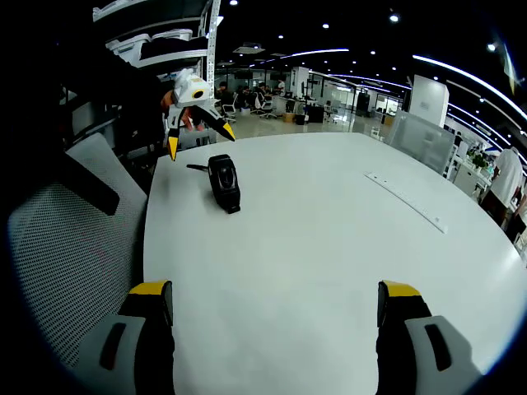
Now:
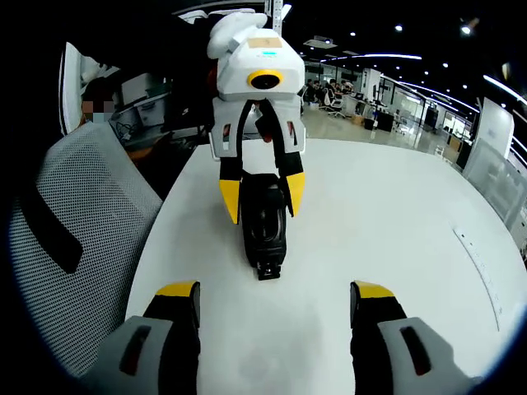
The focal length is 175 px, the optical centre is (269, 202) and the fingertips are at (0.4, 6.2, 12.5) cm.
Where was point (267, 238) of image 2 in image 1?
[228, 183]
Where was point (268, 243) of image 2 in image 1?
[229, 188]
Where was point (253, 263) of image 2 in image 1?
[223, 206]
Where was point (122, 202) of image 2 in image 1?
[120, 198]
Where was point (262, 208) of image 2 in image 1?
[222, 167]
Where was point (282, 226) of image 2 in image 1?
[235, 178]
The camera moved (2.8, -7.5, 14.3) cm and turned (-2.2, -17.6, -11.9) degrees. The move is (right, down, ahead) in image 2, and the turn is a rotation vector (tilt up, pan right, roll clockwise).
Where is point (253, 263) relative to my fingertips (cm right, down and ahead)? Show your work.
Same point in image 1: (223, 206)
Lens distortion: small
Without the rotation = (223, 206) rotated by (2.2, 17.6, 11.9) degrees = (278, 195)
Parallax in y = 195 − 263 = -68 px
Pixels from centre = 195 − 202 = -7 px
Depth = (focal length × move down − pixels from centre × move ahead) ÷ parallax = (175 × (-7.5) − (-7) × 14.3) ÷ (-68) = (-1312.5 − (-100.1)) ÷ (-68) = -1212.4 ÷ (-68) = 17.8 cm
Right of the camera ≈ -1.7 cm
Down from the camera ≈ 6.6 cm
Offset = (right, down, depth) − fingertips = (-1.7, 6.6, 17.8) − (0.4, 6.2, 12.5) = (-2.1, 0.4, 5.3) cm
Between the fingers? no
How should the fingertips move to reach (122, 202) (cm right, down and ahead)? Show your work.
Same point in image 1: (120, 198)
Lens distortion: noticeable, but triangulation still works here
Without the rotation = (120, 198) rotated by (2.2, 17.6, 11.9) degrees = (198, 172)
Parallax in x = 198 − 122 = 76 px
Pixels from centre = 198 − 269 = -71 px
Depth = (focal length × move right − pixels from centre × move ahead) ÷ parallax = (175 × 2.8 − (-71) × 14.3) ÷ 76 = (490 − (-1015.3)) ÷ 76 = 1505.3 ÷ 76 = 19.8 cm
Right of the camera ≈ -22.6 cm
Down from the camera ≈ -0.1 cm
Offset = (right, down, depth) − fingertips = (-22.6, -0.1, 19.8) − (0.4, 6.2, 12.5) = (-23.0, -6.3, 7.3) cm
Between the fingers? no
